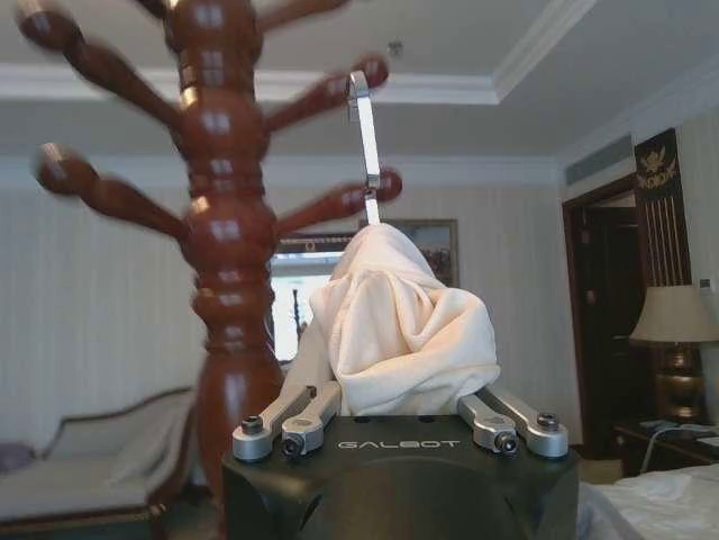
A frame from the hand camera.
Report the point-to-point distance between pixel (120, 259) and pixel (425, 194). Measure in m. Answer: Roughly 2.37 meters.
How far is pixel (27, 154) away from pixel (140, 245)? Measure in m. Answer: Roughly 0.95 meters.
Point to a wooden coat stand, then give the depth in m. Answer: (226, 259), 0.36 meters
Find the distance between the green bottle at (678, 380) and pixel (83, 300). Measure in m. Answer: Not in frame.
